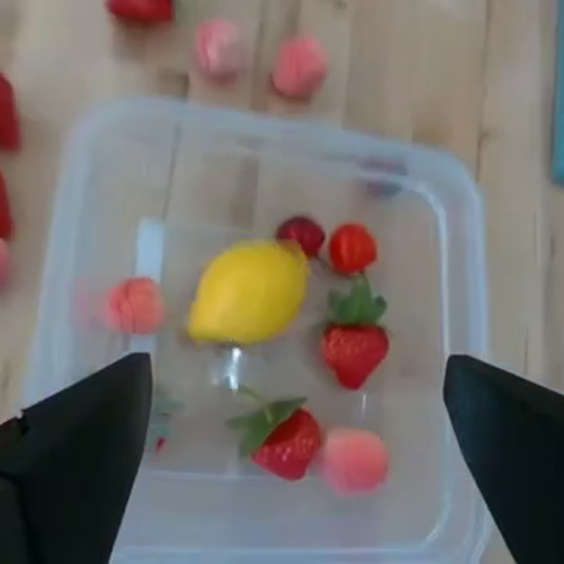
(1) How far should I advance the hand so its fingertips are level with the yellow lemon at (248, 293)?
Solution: Approx. 4.2 in.
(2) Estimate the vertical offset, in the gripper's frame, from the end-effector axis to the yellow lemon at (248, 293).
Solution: The gripper should go 0.9 in down.
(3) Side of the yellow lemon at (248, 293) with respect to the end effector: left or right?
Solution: Looks like left.
